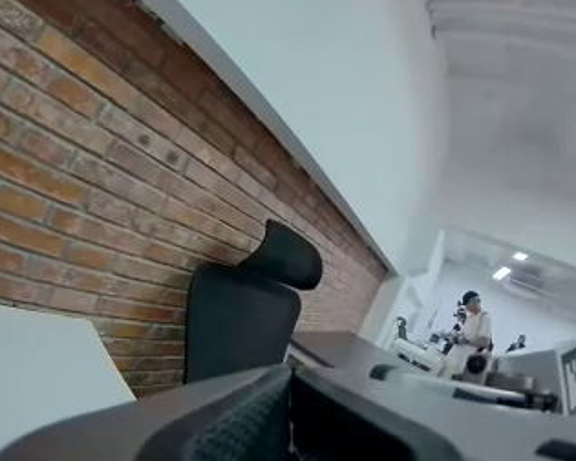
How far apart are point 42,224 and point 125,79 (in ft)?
1.160

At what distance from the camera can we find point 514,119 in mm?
2203

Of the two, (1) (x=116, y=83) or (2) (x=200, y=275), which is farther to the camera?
(2) (x=200, y=275)

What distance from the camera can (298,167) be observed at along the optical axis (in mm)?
1078

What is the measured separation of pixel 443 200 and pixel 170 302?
2.971m

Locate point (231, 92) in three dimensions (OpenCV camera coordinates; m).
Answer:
(-0.161, -0.392, 0.727)

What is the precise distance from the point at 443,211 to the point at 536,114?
1.369m

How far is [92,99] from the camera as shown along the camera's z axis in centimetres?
47.2

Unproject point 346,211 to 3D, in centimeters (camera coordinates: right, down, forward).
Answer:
(28.8, -9.5, 133.8)

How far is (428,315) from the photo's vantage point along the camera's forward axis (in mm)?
5336

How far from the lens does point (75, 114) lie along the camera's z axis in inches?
17.97

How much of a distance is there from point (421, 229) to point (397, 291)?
0.729 metres

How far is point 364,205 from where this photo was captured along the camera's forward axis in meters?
1.370

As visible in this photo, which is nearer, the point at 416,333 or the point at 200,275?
the point at 200,275

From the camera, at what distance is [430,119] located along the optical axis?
77.46 inches

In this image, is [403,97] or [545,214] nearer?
[403,97]

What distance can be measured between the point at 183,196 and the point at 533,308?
6583 millimetres

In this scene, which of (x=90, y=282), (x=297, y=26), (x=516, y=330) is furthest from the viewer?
(x=516, y=330)

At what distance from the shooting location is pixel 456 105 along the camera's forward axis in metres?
2.447

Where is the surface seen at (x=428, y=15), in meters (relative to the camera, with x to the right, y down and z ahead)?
(0.884, -1.358, 1.370)

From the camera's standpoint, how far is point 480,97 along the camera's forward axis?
2.184 metres

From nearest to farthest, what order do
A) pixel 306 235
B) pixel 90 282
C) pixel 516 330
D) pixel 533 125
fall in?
pixel 90 282 < pixel 306 235 < pixel 533 125 < pixel 516 330

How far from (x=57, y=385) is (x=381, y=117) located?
4.746 feet
